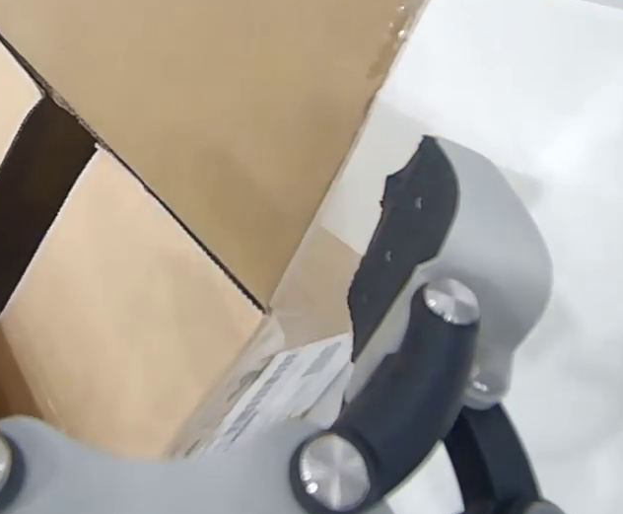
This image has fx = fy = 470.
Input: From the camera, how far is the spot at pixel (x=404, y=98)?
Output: roughly 313 millimetres
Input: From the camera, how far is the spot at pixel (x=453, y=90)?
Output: roughly 300 millimetres
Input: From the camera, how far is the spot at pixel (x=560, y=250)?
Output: roughly 282 millimetres
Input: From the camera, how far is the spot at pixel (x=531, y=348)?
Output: roughly 289 millimetres
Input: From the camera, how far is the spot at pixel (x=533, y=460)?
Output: roughly 290 millimetres
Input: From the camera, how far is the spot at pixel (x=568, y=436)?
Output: roughly 283 millimetres
